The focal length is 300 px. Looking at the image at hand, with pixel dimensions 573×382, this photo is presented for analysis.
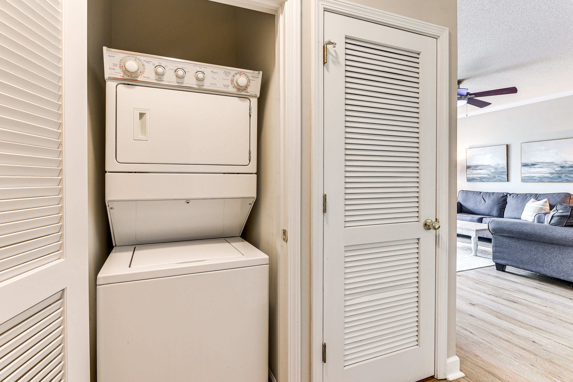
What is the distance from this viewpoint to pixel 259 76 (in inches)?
59.2

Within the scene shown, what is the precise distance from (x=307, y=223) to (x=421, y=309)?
2.66ft

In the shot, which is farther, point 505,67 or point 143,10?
point 505,67

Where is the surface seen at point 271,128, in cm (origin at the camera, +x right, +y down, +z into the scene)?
(-8, -31, 152)

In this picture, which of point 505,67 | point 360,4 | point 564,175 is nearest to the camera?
point 360,4

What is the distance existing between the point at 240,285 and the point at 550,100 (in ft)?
19.3

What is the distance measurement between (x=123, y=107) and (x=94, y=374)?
1128 mm

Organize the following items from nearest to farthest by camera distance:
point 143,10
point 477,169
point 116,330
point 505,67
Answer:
point 116,330 < point 143,10 < point 505,67 < point 477,169

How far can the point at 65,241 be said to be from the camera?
2.97 ft

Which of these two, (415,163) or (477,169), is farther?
(477,169)

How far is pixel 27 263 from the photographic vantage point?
0.78 meters

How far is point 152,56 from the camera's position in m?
1.31

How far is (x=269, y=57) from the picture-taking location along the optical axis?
1.56 meters

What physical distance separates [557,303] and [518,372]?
1432mm

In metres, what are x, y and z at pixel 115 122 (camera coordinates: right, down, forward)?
(-0.71, -0.28, 1.26)

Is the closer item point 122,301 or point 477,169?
point 122,301

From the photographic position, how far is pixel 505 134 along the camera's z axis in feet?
17.8

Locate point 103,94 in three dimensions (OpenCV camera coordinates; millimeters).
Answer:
(-927, -489, 1532)

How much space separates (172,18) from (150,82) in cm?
93

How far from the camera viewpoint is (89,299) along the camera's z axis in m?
1.23

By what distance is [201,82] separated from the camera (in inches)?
55.2

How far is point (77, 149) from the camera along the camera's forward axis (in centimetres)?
93

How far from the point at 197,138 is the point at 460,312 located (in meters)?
2.49
